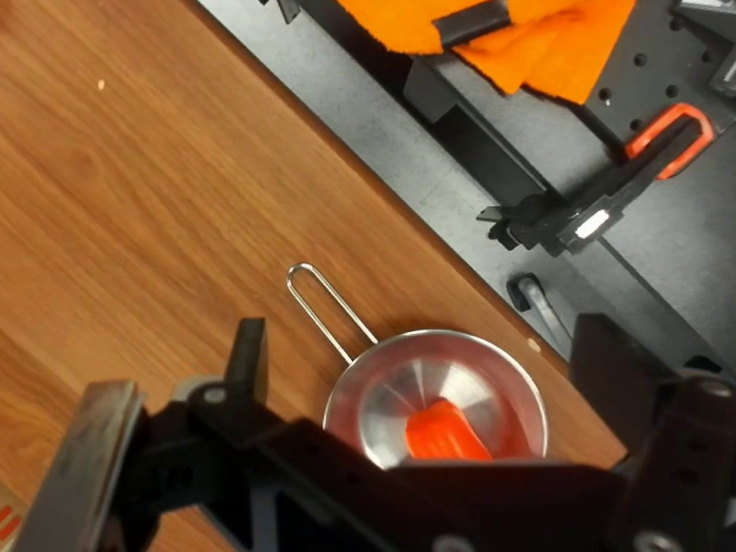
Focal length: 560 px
Prompt: Check whether the distance from the camera to the surface at 459,507 exceeds 10 cm. True or false?
Response: false

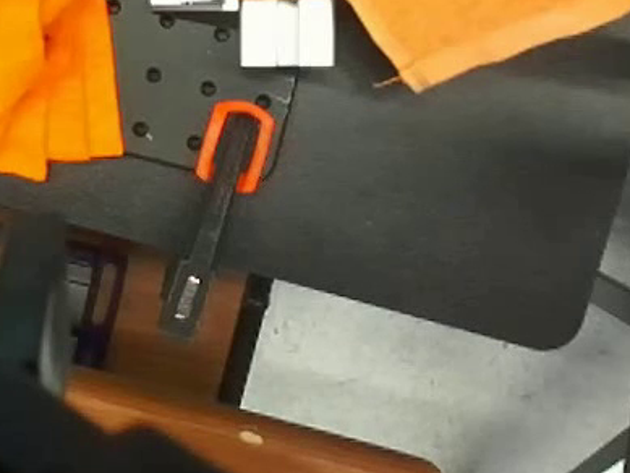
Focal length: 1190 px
Prompt: Check whether the distance from the camera to the surface at 373,250 exceeds 100 cm. True or false?
Response: false

